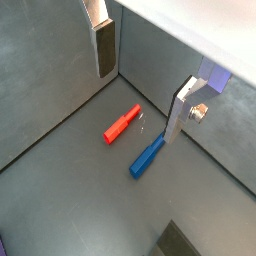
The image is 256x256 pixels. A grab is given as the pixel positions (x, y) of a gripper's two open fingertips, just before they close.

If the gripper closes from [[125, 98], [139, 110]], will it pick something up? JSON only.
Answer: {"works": false, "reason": "finger_hits_object"}

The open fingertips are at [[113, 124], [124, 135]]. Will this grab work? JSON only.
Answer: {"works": true}

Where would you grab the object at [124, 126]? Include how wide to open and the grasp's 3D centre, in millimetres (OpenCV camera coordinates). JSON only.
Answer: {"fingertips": [[117, 118], [129, 131]], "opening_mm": 39, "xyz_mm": [-3, -7, 356]}

